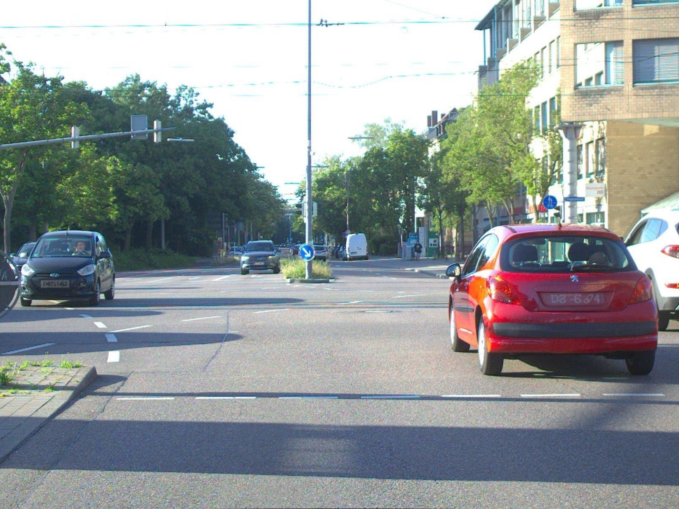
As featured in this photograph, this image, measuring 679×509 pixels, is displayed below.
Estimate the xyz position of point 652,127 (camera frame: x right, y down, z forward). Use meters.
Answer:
(16.24, -6.55, 75.52)

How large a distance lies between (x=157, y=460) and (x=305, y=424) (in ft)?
6.29

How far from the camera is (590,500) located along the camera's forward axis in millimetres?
8025

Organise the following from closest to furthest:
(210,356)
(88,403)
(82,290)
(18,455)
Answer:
(18,455)
(88,403)
(210,356)
(82,290)

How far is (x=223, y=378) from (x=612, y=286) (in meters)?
3.91

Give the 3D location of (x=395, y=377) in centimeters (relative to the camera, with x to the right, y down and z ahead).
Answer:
(55, 120, 1423)

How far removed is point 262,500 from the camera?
8.03 m

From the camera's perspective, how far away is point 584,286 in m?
13.1

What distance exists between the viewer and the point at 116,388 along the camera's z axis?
44.3 ft

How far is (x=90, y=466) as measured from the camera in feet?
30.0

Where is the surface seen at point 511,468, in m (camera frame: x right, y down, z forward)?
(1.07, 1.33, 9.08)

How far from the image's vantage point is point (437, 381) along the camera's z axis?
13949 mm

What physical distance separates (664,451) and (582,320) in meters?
3.35

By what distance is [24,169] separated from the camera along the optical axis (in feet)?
259

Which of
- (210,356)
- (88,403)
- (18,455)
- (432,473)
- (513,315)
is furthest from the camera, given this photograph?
(210,356)

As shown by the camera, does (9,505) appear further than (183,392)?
No

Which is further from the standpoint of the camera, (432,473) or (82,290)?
(82,290)

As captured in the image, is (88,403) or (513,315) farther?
(513,315)

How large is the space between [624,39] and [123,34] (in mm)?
38094

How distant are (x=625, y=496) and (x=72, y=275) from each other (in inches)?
892

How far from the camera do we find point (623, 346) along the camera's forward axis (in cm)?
1303

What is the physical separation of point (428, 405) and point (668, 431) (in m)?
2.24

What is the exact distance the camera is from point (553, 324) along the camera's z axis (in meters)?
13.1
